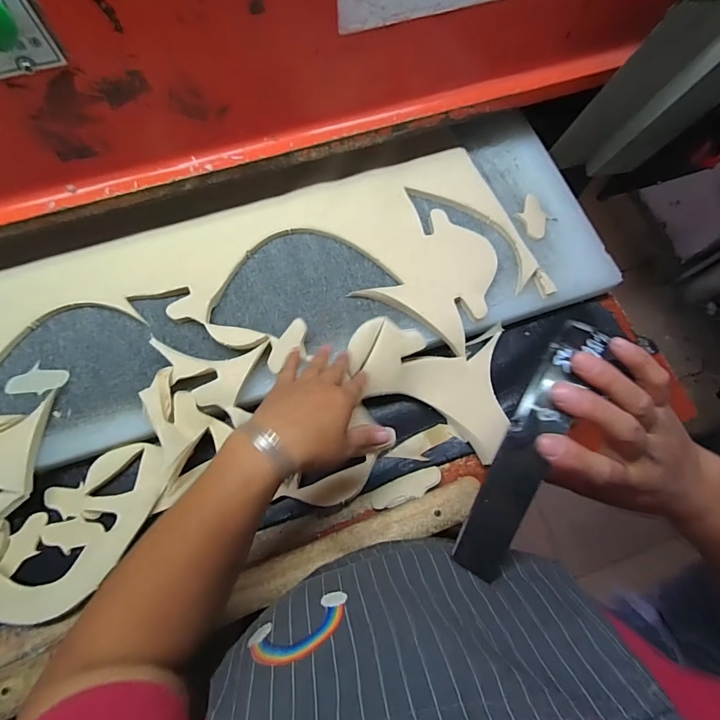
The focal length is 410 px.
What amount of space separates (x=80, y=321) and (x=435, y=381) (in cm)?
44.9

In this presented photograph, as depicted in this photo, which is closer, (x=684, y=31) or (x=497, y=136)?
(x=684, y=31)

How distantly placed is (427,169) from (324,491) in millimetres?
455

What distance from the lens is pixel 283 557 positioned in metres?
0.425

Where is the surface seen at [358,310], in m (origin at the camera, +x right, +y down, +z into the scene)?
(-0.002, -0.064, 0.523)

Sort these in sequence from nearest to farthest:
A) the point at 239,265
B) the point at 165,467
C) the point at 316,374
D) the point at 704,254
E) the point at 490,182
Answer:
the point at 316,374 < the point at 165,467 < the point at 239,265 < the point at 490,182 < the point at 704,254

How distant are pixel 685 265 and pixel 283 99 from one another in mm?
1862

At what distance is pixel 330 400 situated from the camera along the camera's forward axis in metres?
0.349

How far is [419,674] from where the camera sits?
0.673ft

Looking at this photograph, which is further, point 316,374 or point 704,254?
point 704,254

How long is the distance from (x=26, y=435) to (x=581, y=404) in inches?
21.59

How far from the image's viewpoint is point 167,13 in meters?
0.340

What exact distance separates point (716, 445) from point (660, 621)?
0.627 metres

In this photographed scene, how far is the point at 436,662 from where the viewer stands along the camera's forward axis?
21.0cm

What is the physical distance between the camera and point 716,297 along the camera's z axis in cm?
167.8

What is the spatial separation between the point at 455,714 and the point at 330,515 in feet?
0.938

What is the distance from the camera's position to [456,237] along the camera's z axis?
0.546 metres

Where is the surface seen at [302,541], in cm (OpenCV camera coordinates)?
(-6.5, 20.2, 45.2)

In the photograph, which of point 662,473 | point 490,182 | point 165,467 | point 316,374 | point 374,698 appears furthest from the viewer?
point 490,182

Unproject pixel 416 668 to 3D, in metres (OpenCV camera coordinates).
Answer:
(0.029, 0.158, 0.208)

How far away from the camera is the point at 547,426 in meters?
0.260

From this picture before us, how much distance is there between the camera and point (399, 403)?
0.523 metres

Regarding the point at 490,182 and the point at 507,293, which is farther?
the point at 490,182
